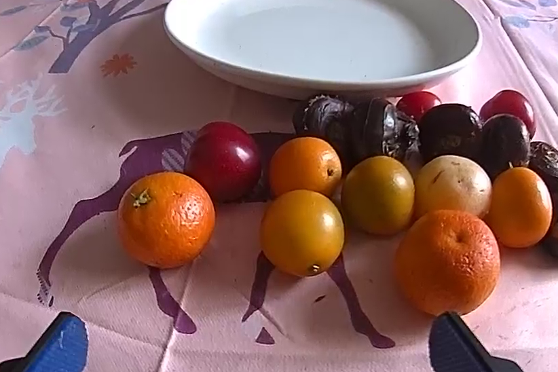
The real width of the big orange located at [166, 214] is roughly 1.7 inches.
Along the camera's viewing axis, the pale yellow fruit located at [449, 184] is 7.2 inches out.
In this photo, of the white plate located at [298, 27] and the big orange located at [166, 214], the more distant one is the white plate.
